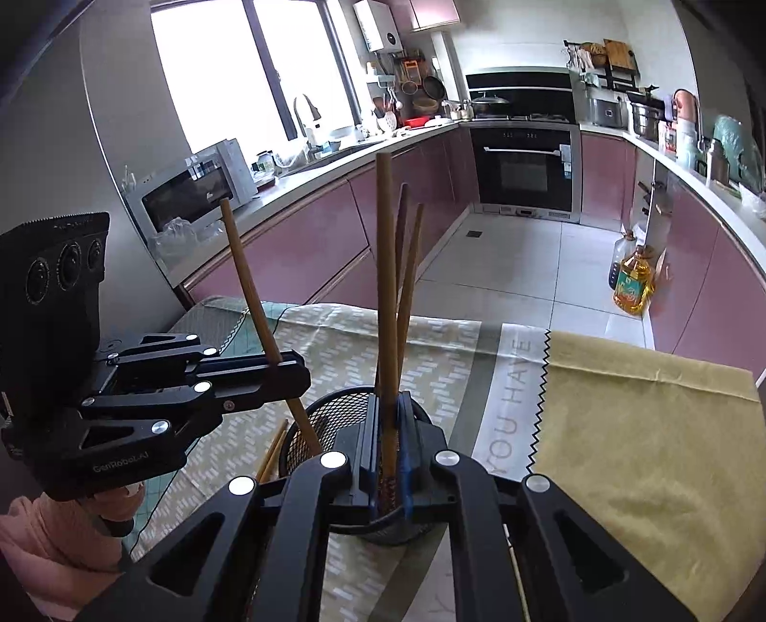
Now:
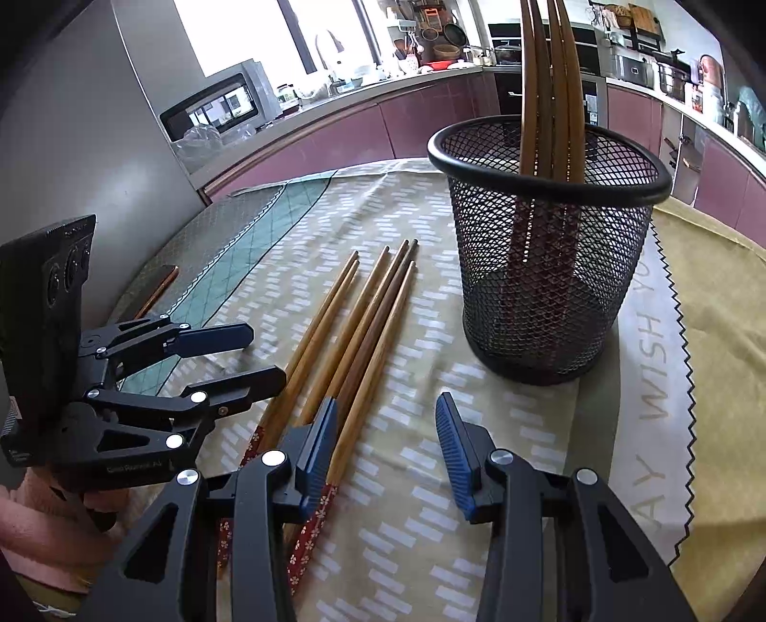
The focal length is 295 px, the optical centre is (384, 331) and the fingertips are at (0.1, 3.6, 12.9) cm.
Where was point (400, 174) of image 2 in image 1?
[329, 330]
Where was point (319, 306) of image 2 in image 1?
[261, 463]
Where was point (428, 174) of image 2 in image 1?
[350, 334]
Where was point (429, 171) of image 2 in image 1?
[352, 330]
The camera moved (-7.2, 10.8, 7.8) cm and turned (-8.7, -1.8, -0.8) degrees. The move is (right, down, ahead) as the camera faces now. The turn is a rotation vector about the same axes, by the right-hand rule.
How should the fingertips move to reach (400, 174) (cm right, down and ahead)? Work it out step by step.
Same point in image 1: (329, 330)
Lens distortion: too large to triangulate
Estimated depth ≈ 27.8 cm
Right of the camera ≈ 1.6 cm
Down from the camera ≈ -16.5 cm
From the fingertips = (right, down, depth) − fingertips = (1.6, -16.5, 27.8) − (0.1, 3.6, 12.9) = (1.5, -20.1, 14.9) cm
Between the fingers? no
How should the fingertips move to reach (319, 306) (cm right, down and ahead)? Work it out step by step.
Same point in image 1: (261, 463)
Lens distortion: too large to triangulate
Estimated depth ≈ 19.7 cm
Right of the camera ≈ -4.5 cm
Down from the camera ≈ -1.7 cm
From the fingertips = (right, down, depth) − fingertips = (-4.5, -1.7, 19.7) − (0.1, 3.6, 12.9) = (-4.6, -5.3, 6.8) cm
Between the fingers? no
